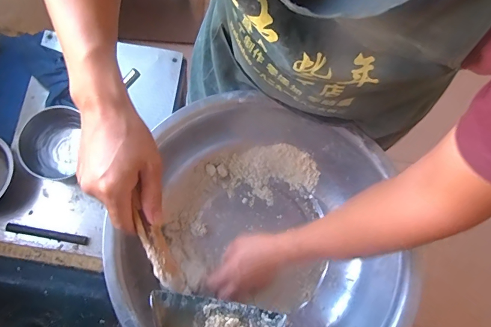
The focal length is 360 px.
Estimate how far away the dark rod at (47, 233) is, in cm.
83.4
